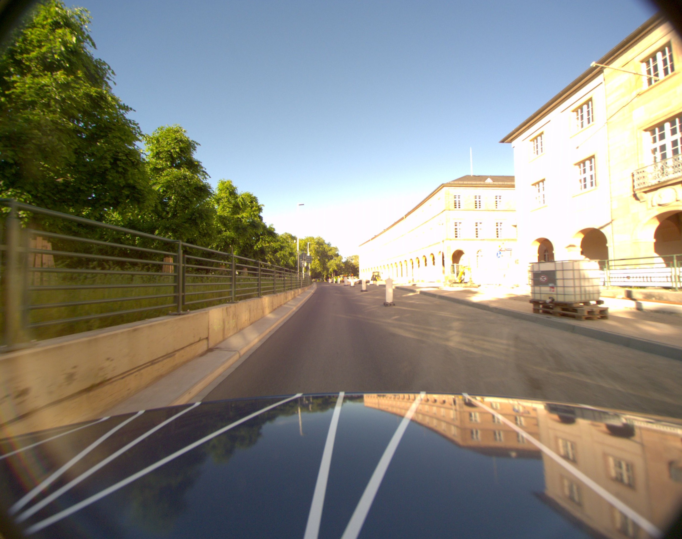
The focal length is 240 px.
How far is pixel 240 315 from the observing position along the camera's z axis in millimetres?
6014

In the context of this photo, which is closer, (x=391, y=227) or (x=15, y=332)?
(x=15, y=332)

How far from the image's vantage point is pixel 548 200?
1784cm

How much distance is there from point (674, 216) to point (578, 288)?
14718mm

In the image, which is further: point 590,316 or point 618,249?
point 618,249

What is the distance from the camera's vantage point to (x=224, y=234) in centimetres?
2016

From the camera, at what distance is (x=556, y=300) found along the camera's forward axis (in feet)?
19.9

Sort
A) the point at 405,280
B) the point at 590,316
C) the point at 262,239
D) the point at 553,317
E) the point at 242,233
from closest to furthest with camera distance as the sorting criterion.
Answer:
the point at 590,316 → the point at 553,317 → the point at 242,233 → the point at 262,239 → the point at 405,280

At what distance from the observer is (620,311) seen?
8761 mm

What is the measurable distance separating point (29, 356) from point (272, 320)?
565 cm

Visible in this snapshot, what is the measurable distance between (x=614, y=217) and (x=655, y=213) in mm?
1694

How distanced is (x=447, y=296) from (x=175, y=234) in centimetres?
1487

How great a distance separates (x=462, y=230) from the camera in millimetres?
33491

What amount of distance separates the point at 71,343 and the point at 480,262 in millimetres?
37734

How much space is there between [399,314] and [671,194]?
14.4 metres

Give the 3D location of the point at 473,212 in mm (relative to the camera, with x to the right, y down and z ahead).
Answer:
(18134, -8277, 33140)

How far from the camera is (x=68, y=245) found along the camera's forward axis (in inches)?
571

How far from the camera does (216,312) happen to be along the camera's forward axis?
217 inches

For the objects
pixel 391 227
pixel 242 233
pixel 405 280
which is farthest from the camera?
pixel 391 227

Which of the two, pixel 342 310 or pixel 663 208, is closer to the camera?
pixel 342 310

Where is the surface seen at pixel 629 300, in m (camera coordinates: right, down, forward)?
(10.81, 1.07, 9.03)

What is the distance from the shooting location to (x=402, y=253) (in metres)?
51.5

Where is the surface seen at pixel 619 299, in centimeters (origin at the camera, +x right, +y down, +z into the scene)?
(1059, 103, 914)
